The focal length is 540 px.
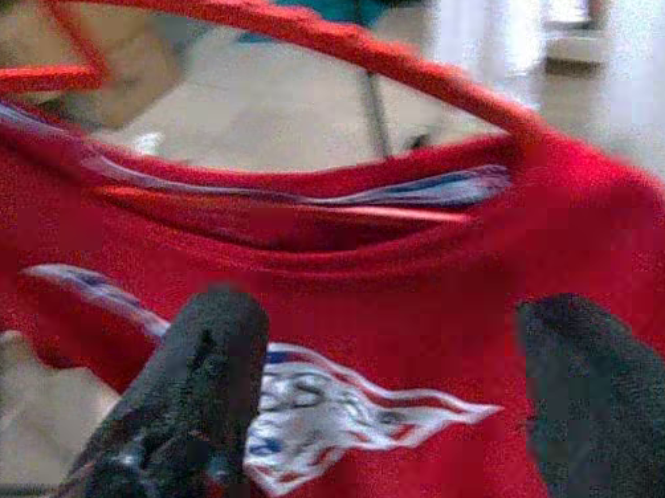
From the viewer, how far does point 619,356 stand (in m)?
0.072

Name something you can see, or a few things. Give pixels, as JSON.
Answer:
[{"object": "red cloth", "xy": [462, 298]}]

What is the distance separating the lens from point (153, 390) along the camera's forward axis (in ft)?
0.218

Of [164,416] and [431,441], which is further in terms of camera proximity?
[431,441]

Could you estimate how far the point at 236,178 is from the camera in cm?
20.8

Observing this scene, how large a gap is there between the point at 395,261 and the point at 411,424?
0.125 metres

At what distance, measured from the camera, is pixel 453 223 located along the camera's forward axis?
0.182 metres

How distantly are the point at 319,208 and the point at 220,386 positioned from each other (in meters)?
0.132

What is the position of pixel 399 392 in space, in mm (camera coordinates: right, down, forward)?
(33, 71, 262)

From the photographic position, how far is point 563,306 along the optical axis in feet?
0.290

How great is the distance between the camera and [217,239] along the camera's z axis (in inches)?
8.76

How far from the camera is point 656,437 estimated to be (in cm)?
6.1

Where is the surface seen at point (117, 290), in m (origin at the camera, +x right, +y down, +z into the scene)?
(-0.106, 0.021, 0.269)

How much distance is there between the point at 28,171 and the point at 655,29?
0.821 metres

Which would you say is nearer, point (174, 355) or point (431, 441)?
point (174, 355)

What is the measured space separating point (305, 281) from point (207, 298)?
127 mm

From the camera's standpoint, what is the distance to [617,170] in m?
0.166

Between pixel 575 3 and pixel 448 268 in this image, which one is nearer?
pixel 448 268
